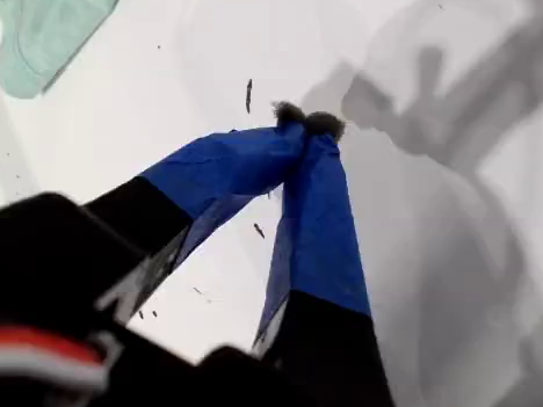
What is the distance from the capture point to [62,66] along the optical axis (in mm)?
278

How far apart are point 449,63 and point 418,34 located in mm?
13

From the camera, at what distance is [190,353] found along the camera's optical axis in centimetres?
26.5

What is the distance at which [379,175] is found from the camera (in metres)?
0.187

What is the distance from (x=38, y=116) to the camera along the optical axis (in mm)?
304

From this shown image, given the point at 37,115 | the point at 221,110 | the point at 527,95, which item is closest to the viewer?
the point at 527,95

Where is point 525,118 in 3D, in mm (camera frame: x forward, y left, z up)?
(156, -71, 24)

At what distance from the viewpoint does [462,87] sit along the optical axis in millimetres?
164

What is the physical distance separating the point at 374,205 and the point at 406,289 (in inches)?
1.17

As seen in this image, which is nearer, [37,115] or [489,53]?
[489,53]

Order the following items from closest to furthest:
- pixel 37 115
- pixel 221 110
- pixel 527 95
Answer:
pixel 527 95, pixel 221 110, pixel 37 115

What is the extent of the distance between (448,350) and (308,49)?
0.111 metres

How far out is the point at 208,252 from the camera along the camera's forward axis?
24.4 cm

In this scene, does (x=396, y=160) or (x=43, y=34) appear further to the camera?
(x=43, y=34)

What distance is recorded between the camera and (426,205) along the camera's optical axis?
179 millimetres

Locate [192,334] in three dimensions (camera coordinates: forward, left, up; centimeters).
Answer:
(26.2, 3.6, -5.9)

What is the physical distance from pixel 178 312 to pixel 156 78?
0.106 m

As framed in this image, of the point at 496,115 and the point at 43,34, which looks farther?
the point at 43,34

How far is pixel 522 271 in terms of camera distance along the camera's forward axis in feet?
0.542

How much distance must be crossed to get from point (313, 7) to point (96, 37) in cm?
11.9

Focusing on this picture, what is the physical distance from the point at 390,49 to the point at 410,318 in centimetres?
8.9

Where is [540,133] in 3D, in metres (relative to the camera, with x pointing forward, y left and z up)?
(0.154, -0.074, 0.019)

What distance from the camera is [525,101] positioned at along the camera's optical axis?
15.5 centimetres
